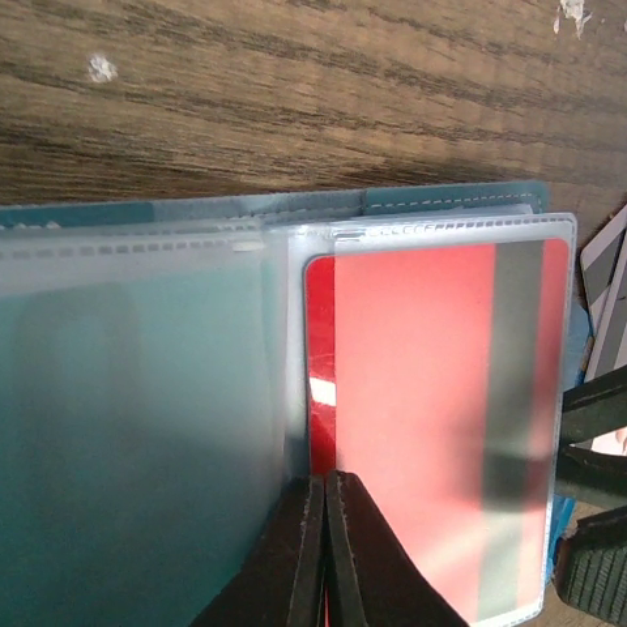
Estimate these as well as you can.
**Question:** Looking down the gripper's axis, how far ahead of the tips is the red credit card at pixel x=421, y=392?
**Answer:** 8 millimeters

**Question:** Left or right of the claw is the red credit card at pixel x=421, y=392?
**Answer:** right

